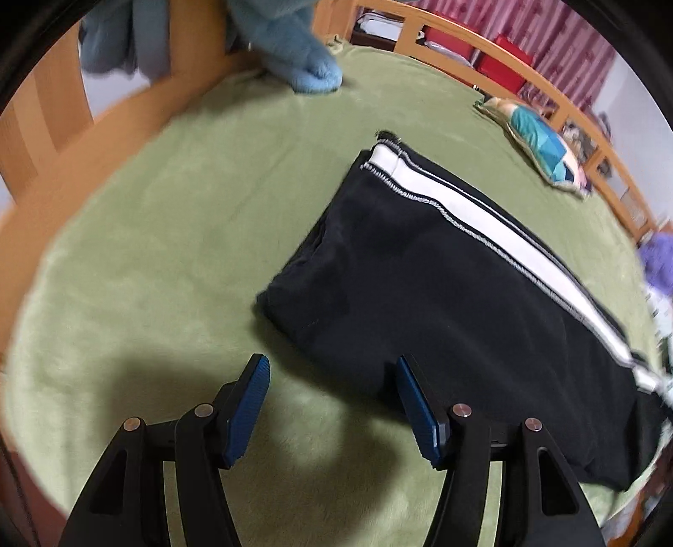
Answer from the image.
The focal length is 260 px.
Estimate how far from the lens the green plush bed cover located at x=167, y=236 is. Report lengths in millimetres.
Approx. 154 mm.
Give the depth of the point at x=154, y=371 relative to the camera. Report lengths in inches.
Approx. 4.2 in.
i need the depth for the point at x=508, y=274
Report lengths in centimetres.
Approx. 18.7 cm.
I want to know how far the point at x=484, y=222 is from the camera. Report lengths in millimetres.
Approx. 203 mm.
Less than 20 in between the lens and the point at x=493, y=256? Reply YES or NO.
YES.
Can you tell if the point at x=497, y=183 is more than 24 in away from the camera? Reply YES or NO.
NO.
